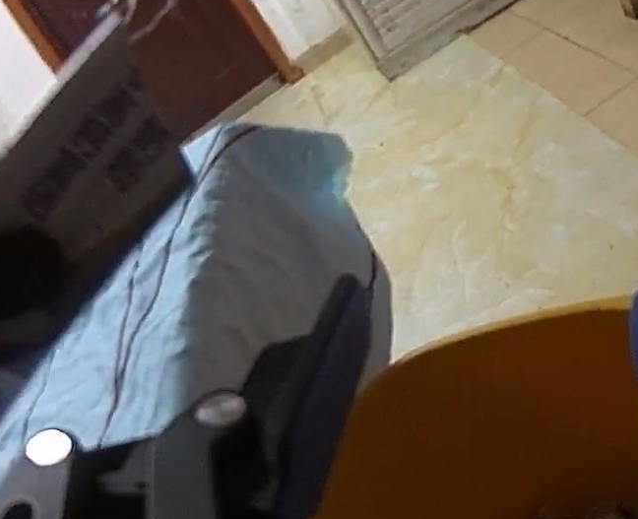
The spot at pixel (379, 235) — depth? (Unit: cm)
The depth is 154.9 cm.

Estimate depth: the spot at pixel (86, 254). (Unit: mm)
Roughly 132 mm from the viewpoint.

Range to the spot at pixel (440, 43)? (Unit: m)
It's about 2.041 m away.

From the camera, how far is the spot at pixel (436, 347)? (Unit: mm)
It's 316 mm away.

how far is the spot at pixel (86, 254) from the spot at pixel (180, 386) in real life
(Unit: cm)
I'd say 12.1 cm.

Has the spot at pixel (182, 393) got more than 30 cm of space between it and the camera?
no

